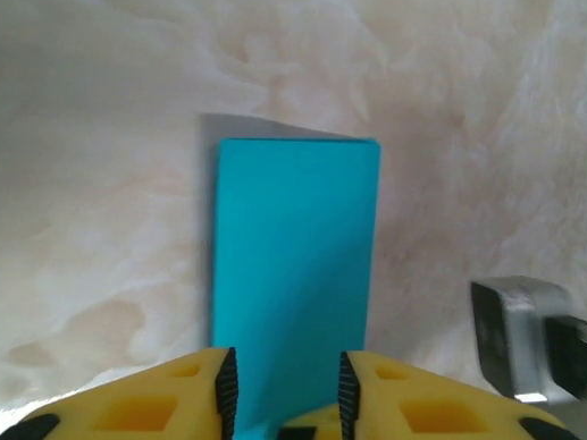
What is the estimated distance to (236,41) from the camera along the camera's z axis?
0.154 metres

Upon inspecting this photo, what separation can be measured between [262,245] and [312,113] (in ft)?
0.191

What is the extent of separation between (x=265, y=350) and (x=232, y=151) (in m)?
0.079

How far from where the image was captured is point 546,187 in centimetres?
35.9

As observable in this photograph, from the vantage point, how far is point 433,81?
0.764ft

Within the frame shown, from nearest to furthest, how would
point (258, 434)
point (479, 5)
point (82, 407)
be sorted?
point (82, 407) < point (258, 434) < point (479, 5)

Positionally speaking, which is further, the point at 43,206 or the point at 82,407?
the point at 43,206

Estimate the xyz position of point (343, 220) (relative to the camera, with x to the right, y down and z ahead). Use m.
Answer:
(0.021, 0.000, 0.191)

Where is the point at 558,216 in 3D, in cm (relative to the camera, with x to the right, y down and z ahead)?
(22.9, -0.3, 38.7)

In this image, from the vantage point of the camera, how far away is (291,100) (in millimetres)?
174

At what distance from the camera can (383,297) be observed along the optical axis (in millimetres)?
238

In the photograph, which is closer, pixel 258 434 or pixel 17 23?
pixel 17 23

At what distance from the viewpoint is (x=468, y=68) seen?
254 mm

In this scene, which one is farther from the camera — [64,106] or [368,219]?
[368,219]

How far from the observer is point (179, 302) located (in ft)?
0.517

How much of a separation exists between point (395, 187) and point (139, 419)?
18.0 centimetres

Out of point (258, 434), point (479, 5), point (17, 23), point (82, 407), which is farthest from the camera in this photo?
point (479, 5)

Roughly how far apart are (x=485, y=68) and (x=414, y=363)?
0.182 metres

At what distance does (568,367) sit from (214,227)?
0.128m

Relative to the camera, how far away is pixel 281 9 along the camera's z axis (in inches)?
6.42

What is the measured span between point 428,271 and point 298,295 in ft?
0.365

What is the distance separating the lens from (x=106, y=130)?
0.428 ft

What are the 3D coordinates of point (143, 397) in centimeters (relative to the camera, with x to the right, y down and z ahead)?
(-2.4, 2.8, 7.1)
